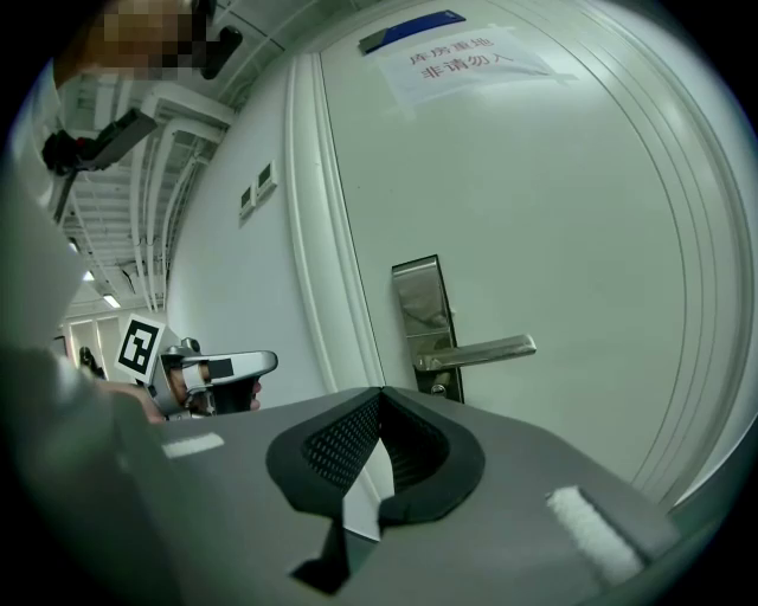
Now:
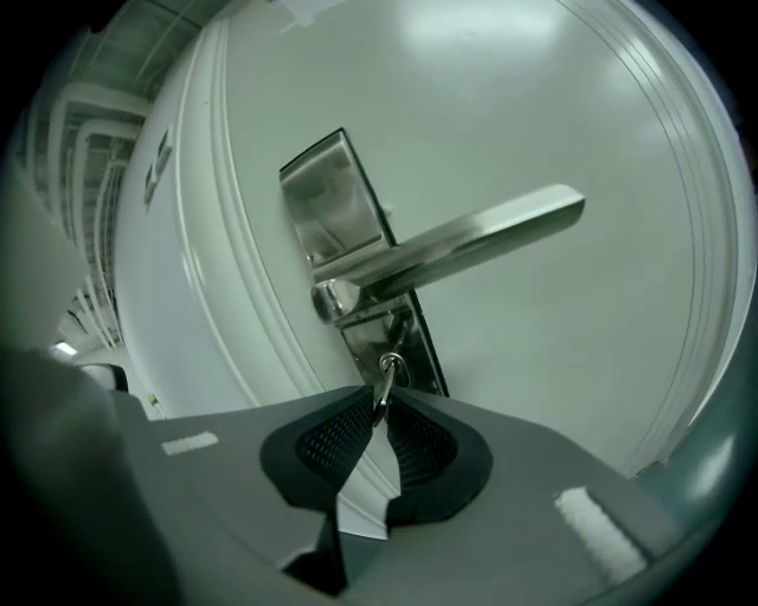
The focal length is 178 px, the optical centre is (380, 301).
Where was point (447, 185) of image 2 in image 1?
[487, 311]
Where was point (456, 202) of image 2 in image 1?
[489, 321]
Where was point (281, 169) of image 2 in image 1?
[393, 266]
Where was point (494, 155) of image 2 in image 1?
[517, 297]
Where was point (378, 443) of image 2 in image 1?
hidden
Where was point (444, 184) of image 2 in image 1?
[486, 310]
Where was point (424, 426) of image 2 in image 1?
on the gripper
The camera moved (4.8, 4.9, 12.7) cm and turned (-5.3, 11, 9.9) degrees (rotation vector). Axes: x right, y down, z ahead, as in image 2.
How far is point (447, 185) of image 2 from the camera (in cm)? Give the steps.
Same point in image 1: (487, 311)
Lens distortion: too large to triangulate
Depth ≈ 10.2 cm
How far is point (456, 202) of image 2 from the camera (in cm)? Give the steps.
Same point in image 1: (489, 321)
Lens distortion: too large to triangulate
Depth ≈ 10.4 cm
